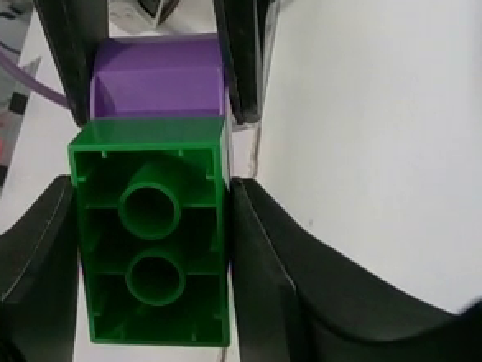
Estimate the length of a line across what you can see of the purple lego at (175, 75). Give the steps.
Actual size ≈ 3.1 cm
Opposite edges: (94, 77), (222, 75)
Apparent size = √((222 − 94)² + (77 − 75)²) = 128 px
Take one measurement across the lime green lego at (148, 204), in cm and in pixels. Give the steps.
Actual size ≈ 4.8 cm
Opposite edges: (147, 119), (150, 343)
Apparent size = √((150 − 147)² + (343 − 119)²) = 224 px
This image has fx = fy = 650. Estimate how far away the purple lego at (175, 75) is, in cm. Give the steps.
Depth = focal length × actual size / apparent size = 650 × 3.1 / 128 = 15.7 cm
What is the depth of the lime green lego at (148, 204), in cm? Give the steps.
Depth = focal length × actual size / apparent size = 650 × 4.8 / 224 = 13.9 cm
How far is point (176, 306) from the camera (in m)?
0.14
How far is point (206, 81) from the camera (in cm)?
15.0
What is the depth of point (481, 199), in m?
0.33
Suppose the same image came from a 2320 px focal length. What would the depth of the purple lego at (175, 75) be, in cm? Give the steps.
Depth = focal length × actual size / apparent size = 2320 × 3.1 / 128 = 56.2 cm
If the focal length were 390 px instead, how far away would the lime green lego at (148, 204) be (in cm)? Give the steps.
Depth = focal length × actual size / apparent size = 390 × 4.8 / 224 = 8.4 cm
